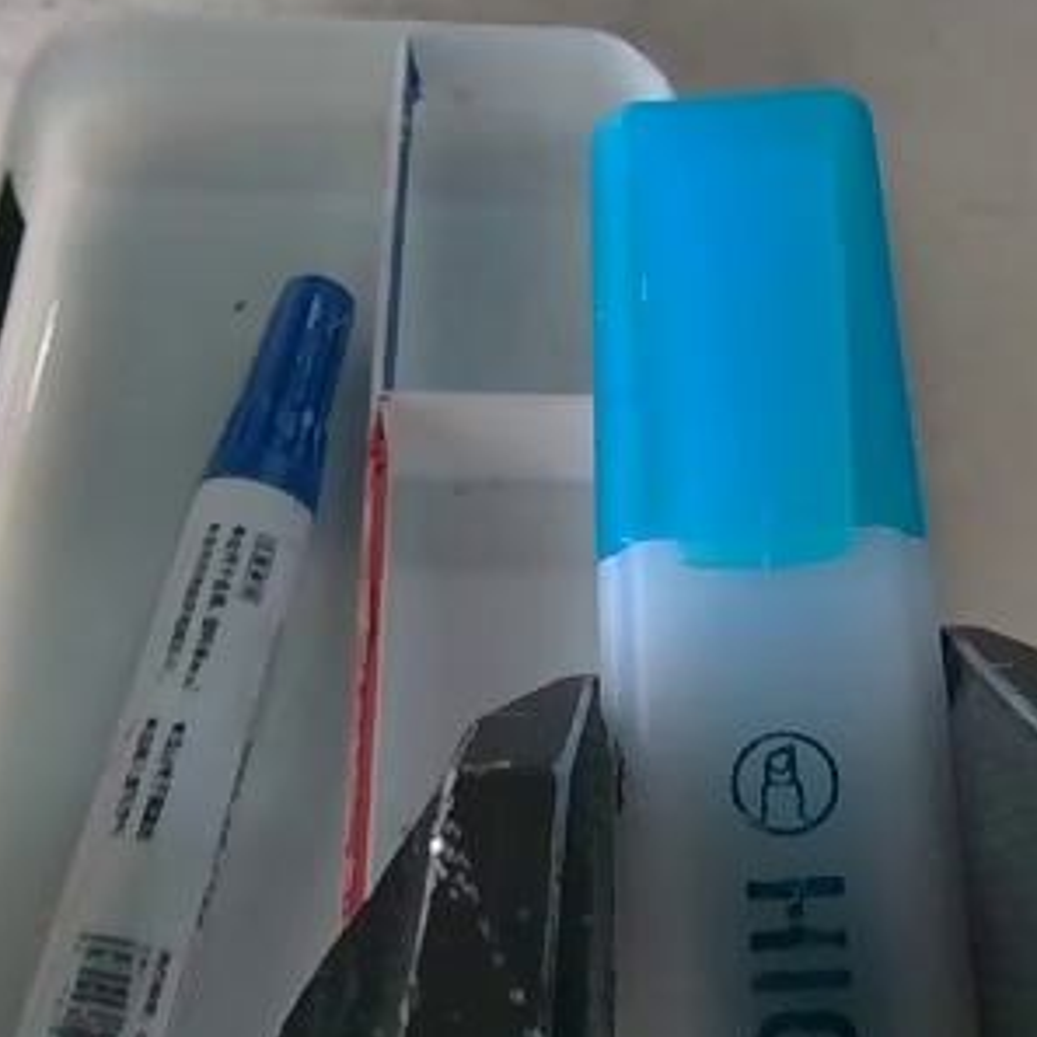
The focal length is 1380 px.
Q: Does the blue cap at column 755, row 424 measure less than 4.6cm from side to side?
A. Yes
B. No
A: A.
